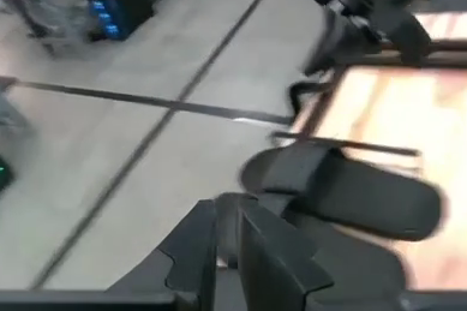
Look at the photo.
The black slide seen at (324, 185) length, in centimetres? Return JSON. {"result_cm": 24.8}
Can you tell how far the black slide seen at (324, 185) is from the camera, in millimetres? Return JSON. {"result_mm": 501}
